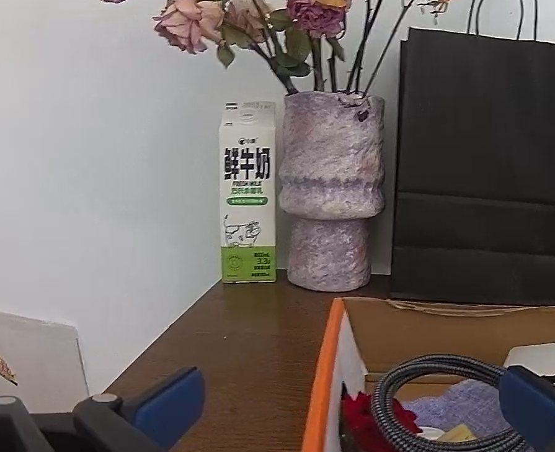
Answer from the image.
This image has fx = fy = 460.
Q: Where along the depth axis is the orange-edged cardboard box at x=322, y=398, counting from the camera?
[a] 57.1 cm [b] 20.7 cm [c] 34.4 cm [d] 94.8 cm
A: [b] 20.7 cm
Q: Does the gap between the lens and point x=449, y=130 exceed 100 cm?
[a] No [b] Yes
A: [a] No
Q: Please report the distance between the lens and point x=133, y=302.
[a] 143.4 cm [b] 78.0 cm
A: [b] 78.0 cm
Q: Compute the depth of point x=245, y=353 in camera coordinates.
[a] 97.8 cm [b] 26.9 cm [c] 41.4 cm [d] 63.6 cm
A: [c] 41.4 cm
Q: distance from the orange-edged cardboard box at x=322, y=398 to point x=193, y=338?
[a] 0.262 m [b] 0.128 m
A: [a] 0.262 m
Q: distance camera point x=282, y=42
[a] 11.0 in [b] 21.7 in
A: [b] 21.7 in
